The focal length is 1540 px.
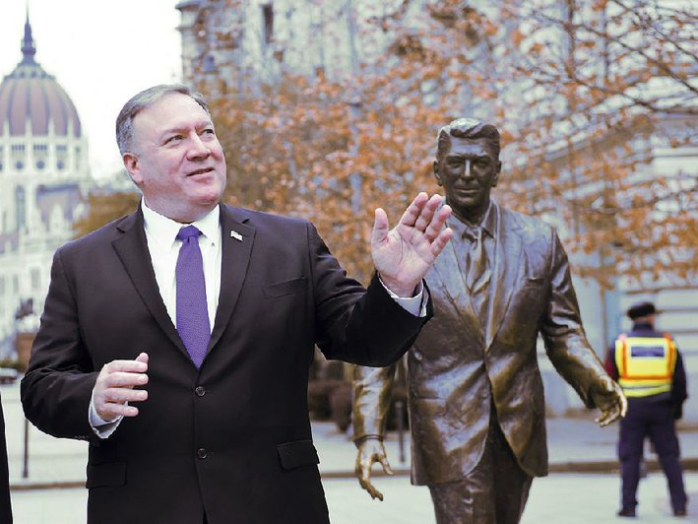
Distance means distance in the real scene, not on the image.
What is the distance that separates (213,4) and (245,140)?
9.85 feet

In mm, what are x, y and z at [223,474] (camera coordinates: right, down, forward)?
(-341, 578, 4180)

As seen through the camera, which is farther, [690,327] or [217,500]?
[690,327]

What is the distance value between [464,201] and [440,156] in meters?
0.24

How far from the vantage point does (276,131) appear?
27.6 m

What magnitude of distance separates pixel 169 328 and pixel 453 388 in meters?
2.59

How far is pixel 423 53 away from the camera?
2623 centimetres

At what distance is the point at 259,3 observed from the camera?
36353mm

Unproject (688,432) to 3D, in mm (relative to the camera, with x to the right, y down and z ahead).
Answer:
(5218, 2624, 23654)

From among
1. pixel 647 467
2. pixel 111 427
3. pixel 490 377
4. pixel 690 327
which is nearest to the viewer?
pixel 111 427

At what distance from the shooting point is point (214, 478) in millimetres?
4172

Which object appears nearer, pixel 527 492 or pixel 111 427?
pixel 111 427

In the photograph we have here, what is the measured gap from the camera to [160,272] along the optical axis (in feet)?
14.6

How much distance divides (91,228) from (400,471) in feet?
105

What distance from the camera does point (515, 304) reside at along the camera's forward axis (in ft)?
22.0

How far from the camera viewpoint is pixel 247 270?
441 centimetres

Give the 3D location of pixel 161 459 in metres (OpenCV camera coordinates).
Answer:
(-0.51, 0.54, 4.22)

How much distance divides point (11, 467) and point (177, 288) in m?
17.6

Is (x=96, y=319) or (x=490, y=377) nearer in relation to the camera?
(x=96, y=319)

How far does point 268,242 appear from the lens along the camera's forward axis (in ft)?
14.8

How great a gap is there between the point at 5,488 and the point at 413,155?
67.7 ft

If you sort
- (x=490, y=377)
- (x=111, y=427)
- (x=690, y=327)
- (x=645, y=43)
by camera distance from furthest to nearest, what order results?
(x=690, y=327)
(x=645, y=43)
(x=490, y=377)
(x=111, y=427)

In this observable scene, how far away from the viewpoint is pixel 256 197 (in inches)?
1305
